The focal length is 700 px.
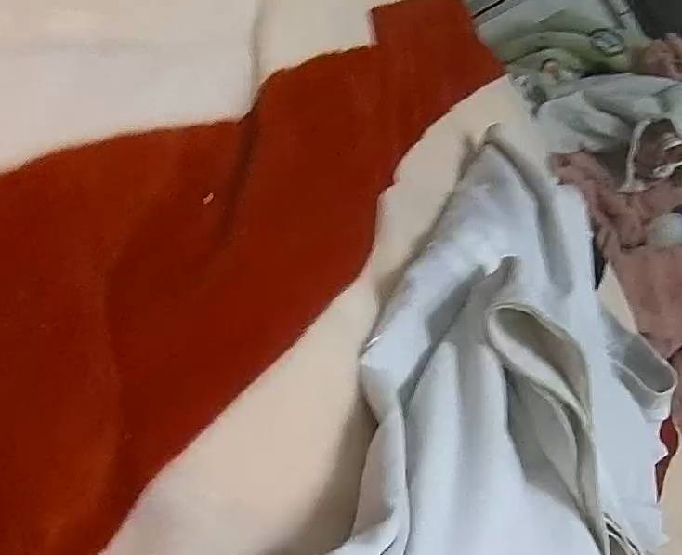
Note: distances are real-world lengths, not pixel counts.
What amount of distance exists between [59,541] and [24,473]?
0.016m

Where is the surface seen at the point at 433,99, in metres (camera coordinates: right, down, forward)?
(0.056, -0.113, 0.423)

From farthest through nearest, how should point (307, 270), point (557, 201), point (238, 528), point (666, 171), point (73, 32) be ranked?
point (666, 171), point (557, 201), point (307, 270), point (73, 32), point (238, 528)

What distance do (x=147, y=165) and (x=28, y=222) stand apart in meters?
0.048

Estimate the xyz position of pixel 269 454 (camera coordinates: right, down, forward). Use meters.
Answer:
(-0.019, 0.046, 0.178)

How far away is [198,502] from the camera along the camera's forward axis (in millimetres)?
154

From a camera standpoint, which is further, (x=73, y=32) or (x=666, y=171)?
(x=666, y=171)

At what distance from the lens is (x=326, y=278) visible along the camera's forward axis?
23.7cm

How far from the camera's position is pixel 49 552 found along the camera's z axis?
121 millimetres

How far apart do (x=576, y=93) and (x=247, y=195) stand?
3.723 feet

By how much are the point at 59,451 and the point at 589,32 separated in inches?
57.00

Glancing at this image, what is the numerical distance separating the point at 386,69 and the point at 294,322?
0.685ft

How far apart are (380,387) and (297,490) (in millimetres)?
51

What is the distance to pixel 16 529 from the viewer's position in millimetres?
116

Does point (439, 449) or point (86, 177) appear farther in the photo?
point (439, 449)

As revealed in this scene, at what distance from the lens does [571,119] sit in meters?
1.197

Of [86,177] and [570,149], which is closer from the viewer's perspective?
[86,177]

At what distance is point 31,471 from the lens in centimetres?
12.3

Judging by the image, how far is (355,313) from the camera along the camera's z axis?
0.801 ft

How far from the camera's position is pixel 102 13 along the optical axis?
0.198 m

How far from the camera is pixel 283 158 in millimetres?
248

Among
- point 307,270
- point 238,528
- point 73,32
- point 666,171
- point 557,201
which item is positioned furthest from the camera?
point 666,171

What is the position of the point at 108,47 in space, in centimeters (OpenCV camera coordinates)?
(-6.9, -7.2, 19.5)
